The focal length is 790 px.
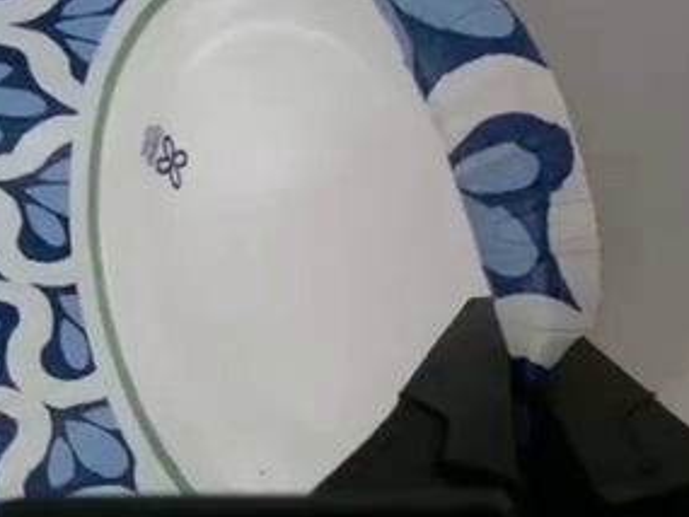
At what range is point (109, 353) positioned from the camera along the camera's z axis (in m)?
0.21

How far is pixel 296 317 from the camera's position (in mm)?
179

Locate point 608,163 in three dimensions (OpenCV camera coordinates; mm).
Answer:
(53, -19, 153)

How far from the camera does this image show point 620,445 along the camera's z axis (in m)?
0.07

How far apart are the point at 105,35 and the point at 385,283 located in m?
0.10

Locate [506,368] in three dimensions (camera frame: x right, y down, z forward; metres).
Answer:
(0.017, 0.012, 0.083)

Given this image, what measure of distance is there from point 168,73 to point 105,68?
0.059 ft

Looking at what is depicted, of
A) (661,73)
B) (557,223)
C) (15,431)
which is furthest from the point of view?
(15,431)

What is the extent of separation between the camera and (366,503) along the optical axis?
1.42 inches

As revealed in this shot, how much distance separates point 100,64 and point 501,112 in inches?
5.34

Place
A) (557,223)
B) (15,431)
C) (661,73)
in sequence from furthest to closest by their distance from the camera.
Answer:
(15,431) > (661,73) > (557,223)

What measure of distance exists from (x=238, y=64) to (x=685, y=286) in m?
0.11

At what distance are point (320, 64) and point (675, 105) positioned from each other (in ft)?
0.23

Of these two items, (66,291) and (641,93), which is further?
(66,291)

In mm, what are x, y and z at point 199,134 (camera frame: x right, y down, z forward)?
(-34, -30, 190)

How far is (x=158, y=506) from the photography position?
3.7 cm

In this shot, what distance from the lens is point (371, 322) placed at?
0.16m

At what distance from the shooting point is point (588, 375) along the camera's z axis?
0.258 feet

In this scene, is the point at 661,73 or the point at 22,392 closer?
the point at 661,73

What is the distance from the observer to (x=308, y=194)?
0.17 metres

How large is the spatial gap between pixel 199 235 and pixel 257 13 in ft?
0.19

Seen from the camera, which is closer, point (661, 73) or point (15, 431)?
point (661, 73)

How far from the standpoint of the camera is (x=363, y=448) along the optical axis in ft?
0.22
